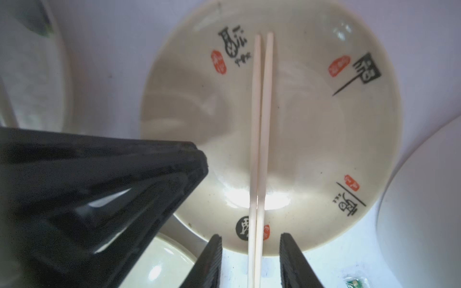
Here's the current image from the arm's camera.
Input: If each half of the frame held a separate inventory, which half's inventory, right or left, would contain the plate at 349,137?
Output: Right.
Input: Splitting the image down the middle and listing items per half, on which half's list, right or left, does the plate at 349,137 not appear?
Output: Left.
